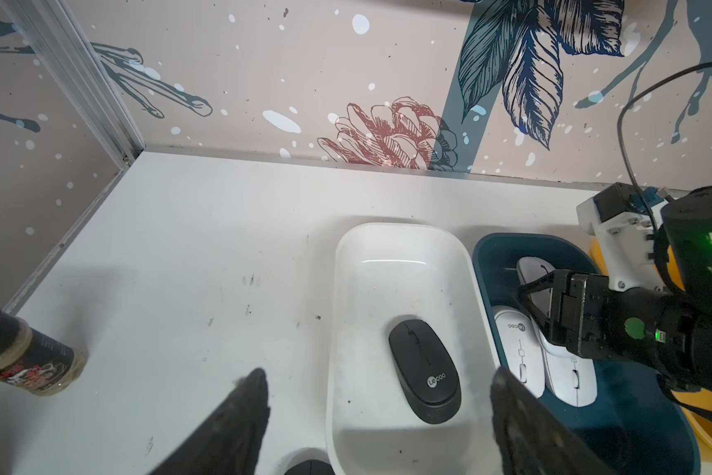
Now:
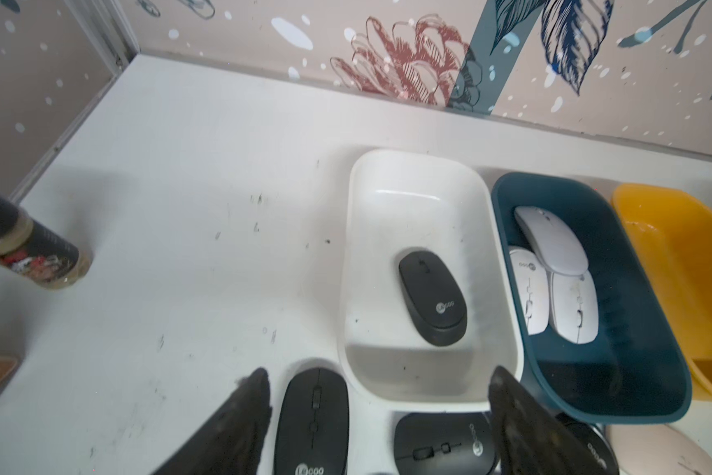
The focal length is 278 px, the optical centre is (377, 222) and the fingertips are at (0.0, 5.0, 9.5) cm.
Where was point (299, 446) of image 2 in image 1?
out of view
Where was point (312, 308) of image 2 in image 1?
[304, 391]
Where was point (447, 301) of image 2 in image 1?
[438, 374]
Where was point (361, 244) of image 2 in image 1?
[351, 317]
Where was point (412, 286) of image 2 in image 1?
[402, 359]
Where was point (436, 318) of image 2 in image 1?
[428, 394]
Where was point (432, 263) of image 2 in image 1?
[421, 332]
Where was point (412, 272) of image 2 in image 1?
[401, 344]
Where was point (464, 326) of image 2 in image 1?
[458, 398]
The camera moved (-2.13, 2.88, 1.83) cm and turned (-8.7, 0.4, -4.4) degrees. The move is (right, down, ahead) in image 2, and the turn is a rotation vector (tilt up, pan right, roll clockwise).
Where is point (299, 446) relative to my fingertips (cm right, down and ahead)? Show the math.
Match in image 1: out of view, so can't triangulate
Depth ≈ 21.5 cm
Right of the camera ≈ -6.1 cm
Down from the camera ≈ 16.3 cm
From the fingertips = (right, down, depth) - fingertips = (-6.1, 16.3, 21.5) - (0.0, 5.0, 9.5) = (-6.1, 11.3, 12.0) cm
Between the fingers? no
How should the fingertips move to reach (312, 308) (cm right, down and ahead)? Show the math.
Match in image 1: (304, 391)
Lens distortion: small, but non-square pixels can throw off triangulation
Depth ≈ 28.9 cm
Right of the camera ≈ -6.7 cm
Down from the camera ≈ 8.4 cm
From the fingertips = (right, down, depth) - fingertips = (-6.7, 8.4, 28.9) - (0.0, 5.0, 9.5) = (-6.7, 3.4, 19.4) cm
Between the fingers? no
